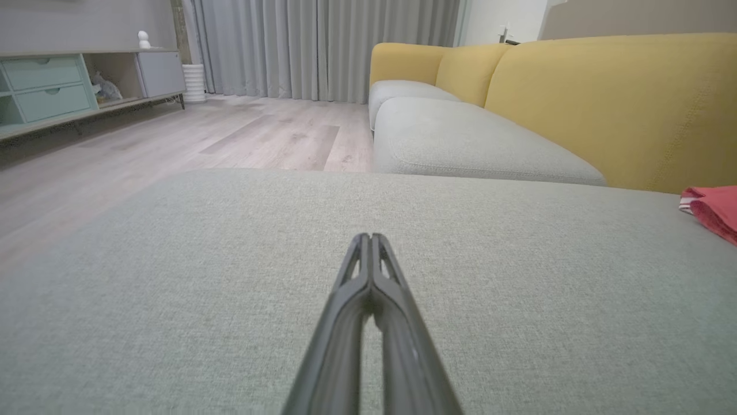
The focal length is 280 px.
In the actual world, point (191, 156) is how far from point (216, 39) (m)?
2.51 m
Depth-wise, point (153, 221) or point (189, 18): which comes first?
point (153, 221)
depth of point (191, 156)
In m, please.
1.50 m
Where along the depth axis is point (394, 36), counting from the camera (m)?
3.15 m
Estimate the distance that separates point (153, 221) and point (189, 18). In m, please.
3.93 m
